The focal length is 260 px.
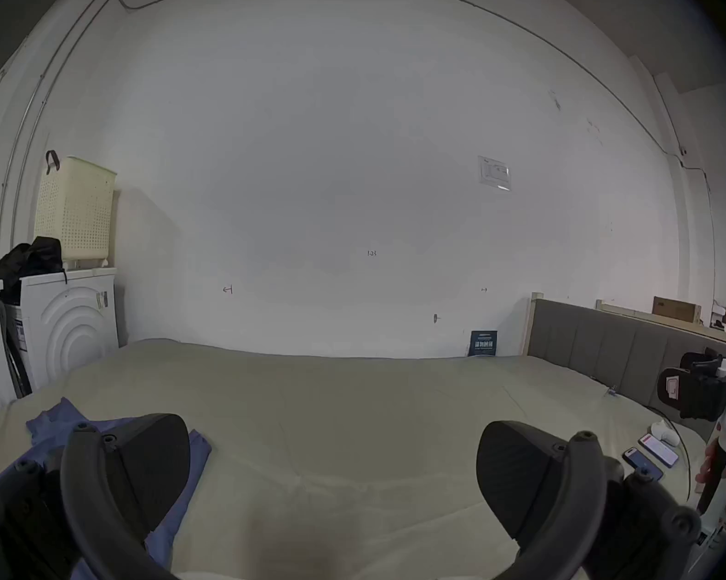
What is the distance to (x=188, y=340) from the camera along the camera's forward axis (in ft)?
3.428

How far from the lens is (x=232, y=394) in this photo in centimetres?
64.5

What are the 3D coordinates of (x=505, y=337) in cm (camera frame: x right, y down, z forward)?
(80.5, 25.9, 132.2)

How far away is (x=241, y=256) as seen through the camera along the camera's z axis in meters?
1.061

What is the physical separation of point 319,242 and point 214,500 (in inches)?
39.37

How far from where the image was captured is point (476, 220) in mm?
1234

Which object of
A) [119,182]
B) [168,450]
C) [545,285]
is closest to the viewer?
[168,450]

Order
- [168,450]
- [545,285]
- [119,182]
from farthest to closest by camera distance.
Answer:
[545,285]
[119,182]
[168,450]

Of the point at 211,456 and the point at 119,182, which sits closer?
the point at 211,456

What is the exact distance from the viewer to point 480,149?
3.968 feet

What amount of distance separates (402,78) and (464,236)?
0.918 metres

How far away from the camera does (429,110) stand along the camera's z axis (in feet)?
3.749

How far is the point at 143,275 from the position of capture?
977 mm

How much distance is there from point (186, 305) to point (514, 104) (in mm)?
2230

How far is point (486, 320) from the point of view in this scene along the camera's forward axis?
1291 mm

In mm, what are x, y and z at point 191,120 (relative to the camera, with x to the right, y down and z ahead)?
(-835, -876, 938)

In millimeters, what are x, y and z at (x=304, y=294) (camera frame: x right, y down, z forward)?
(-255, 20, 1122)

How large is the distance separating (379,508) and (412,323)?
0.934 meters

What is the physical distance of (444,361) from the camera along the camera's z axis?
3.720 ft

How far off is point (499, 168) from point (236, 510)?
1.698 m

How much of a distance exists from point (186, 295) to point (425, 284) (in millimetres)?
1130

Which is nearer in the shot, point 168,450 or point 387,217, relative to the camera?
point 168,450

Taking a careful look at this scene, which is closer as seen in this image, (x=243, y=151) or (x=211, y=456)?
(x=211, y=456)
